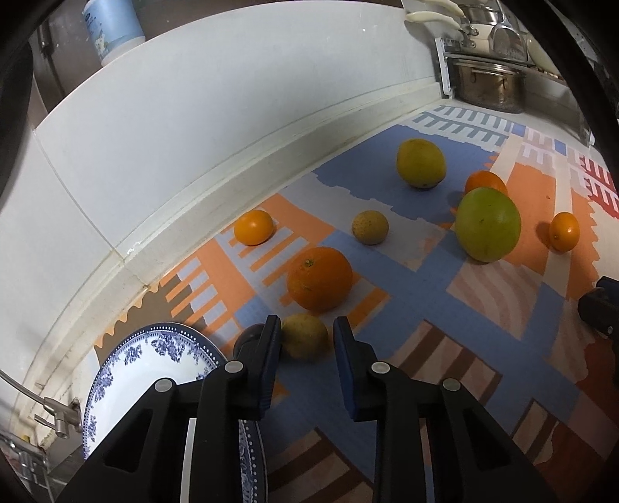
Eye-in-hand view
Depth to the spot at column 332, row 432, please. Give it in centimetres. 9.9 cm from the camera.
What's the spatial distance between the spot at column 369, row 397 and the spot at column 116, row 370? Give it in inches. Just about 9.0 in.
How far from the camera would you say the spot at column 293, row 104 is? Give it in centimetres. Its depth is about 25.9 cm.
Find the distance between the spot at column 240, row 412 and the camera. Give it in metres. The spot at column 240, row 412 sits about 0.063 m away.
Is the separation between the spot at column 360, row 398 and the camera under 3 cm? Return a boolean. False
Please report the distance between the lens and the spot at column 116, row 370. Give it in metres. I'd say 0.155 m.
